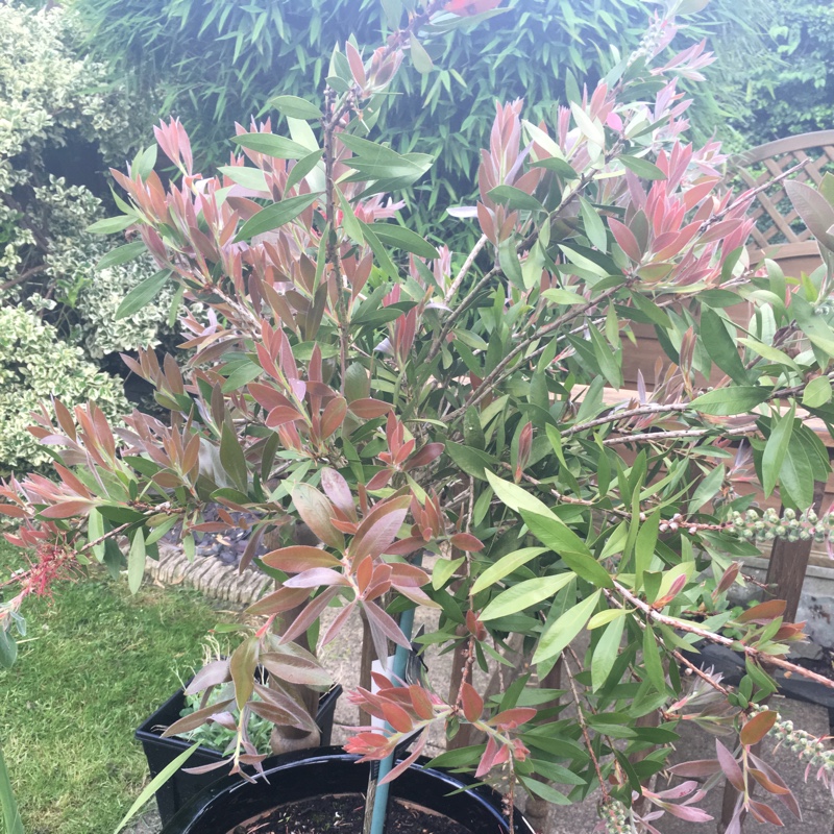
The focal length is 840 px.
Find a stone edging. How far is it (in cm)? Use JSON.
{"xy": [206, 575], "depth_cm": 203.6}
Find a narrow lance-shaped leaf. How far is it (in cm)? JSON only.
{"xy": [274, 216], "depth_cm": 58.9}
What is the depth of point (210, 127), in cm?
257.3
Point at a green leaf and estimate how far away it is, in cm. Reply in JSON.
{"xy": [524, 595], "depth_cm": 55.6}
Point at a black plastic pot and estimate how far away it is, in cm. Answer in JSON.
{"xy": [201, 755], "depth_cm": 116.2}
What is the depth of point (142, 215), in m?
0.688
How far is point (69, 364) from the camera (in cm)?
234.4
